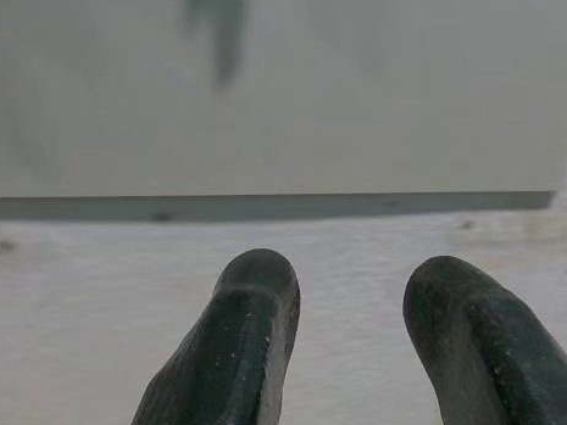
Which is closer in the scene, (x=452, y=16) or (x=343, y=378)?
(x=452, y=16)

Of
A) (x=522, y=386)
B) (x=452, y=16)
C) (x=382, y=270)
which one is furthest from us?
(x=382, y=270)

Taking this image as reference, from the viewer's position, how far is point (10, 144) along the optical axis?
0.152m

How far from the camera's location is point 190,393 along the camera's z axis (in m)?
0.060

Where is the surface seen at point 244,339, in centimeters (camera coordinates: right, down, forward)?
(-0.5, 1.7, 6.7)

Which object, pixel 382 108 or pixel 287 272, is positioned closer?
pixel 287 272

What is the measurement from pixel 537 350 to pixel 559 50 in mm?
132

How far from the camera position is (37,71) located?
143 millimetres

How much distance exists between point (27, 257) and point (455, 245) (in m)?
0.153

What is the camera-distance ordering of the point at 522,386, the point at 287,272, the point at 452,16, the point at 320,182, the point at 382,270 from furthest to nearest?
the point at 382,270 > the point at 320,182 > the point at 452,16 > the point at 287,272 > the point at 522,386

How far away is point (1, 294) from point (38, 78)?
79mm

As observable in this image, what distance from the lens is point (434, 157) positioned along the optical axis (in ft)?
0.548

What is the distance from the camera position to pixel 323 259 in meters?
0.183

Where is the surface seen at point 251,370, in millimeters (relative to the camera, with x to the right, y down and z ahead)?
(-4, 20, 63)

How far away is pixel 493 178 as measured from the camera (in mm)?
175

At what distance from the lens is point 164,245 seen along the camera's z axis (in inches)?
6.87

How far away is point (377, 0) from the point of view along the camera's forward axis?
0.470ft

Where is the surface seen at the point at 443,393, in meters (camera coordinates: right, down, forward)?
(0.028, 0.031, 0.082)

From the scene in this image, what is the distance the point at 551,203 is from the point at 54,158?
6.94 inches

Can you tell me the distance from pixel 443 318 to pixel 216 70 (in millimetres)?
101

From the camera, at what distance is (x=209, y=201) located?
0.553 feet

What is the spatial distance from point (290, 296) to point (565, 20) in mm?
134
